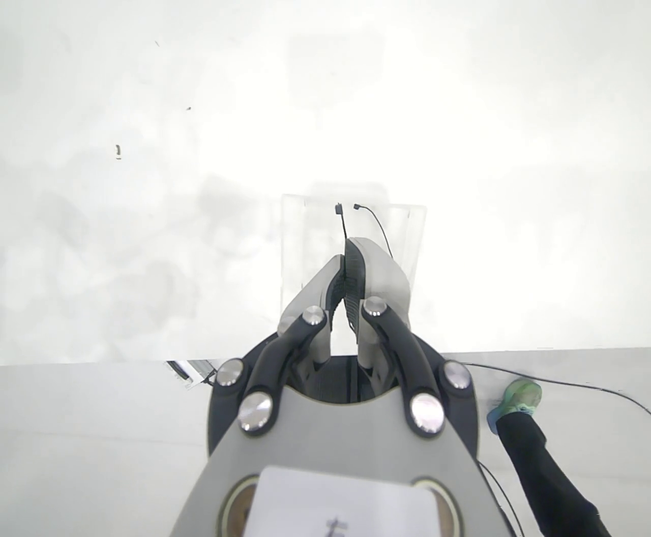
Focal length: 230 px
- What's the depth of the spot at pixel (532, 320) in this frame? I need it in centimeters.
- About 19.5 cm
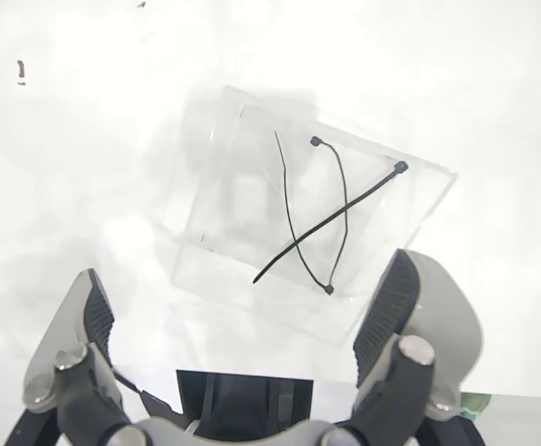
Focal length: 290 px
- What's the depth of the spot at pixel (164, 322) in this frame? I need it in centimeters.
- About 20.3 cm
